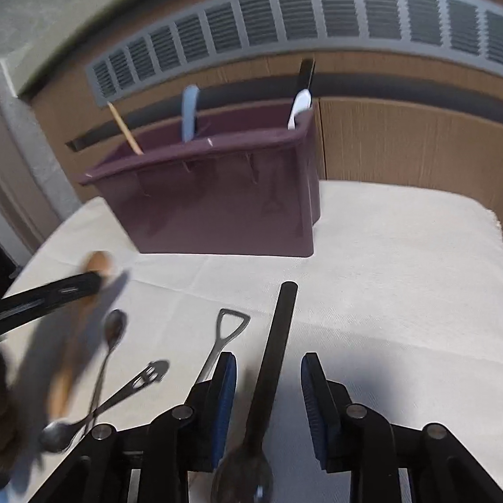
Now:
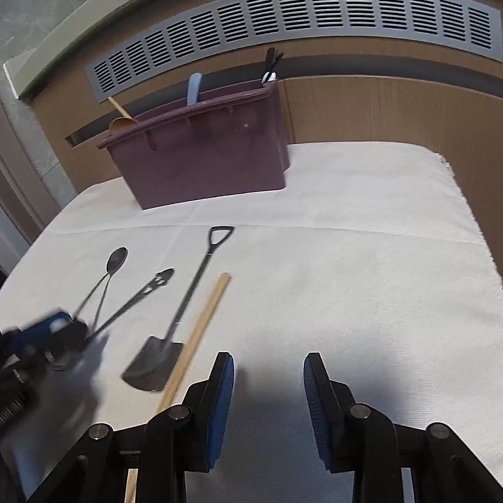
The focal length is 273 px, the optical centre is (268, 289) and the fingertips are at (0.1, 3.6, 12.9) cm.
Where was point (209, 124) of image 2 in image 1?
[219, 171]
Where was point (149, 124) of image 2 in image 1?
[140, 164]
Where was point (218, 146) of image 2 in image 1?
[230, 199]
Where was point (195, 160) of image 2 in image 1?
[201, 211]
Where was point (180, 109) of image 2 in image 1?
[180, 148]
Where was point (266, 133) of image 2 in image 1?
[292, 189]
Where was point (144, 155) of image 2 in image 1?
[138, 196]
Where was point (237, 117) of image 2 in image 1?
[255, 165]
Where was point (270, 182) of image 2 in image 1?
[295, 247]
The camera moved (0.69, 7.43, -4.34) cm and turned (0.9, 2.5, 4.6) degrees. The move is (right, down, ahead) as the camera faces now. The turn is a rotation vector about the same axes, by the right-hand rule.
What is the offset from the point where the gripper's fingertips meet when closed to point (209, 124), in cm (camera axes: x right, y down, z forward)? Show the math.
Same point in image 1: (219, 171)
Lens distortion: too large to triangulate
Estimated depth ~ 20.4 cm
Right of the camera ~ -5.1 cm
Down from the camera ~ -14.5 cm
From the fingertips = (right, down, depth) - fingertips = (-5.1, -14.5, 20.4) - (0.1, 3.6, 12.9) = (-5.2, -18.1, 7.5) cm
Between the fingers? no
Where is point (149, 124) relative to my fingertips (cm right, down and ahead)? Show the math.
Same point in image 1: (140, 164)
Lens distortion: too large to triangulate
Estimated depth ~ 19.7 cm
Right of the camera ~ -10.8 cm
Down from the camera ~ -15.0 cm
From the fingertips = (right, down, depth) - fingertips = (-10.8, -15.0, 19.7) - (0.1, 3.6, 12.9) = (-10.9, -18.6, 6.8) cm
Between the fingers? no
